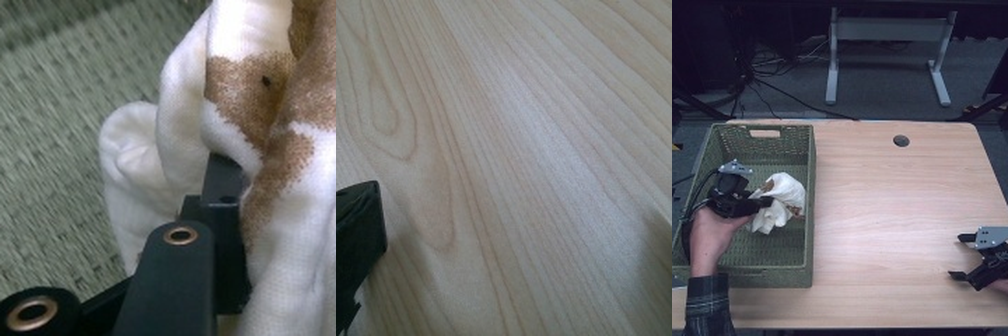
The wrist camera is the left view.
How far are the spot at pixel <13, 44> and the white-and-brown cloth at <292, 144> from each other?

Approximately 24.4cm

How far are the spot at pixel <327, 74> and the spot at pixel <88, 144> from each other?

Approximately 18.4cm

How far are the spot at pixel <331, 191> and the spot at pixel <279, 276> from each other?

Approximately 1.9cm

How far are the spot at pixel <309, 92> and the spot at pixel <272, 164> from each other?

Approximately 1.6cm

